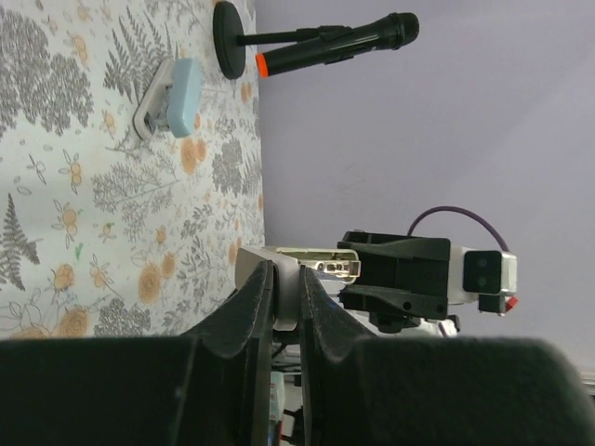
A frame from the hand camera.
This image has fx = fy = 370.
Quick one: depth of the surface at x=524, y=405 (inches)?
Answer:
1.2 in.
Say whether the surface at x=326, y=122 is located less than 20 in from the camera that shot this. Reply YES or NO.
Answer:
NO.
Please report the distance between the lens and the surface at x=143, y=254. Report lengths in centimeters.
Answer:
36.3 cm.
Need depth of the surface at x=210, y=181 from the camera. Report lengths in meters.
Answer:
0.530 m.
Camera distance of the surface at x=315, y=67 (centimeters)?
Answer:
80.4 cm.
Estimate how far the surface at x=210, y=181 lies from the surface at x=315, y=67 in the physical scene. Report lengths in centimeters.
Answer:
43.2 cm.
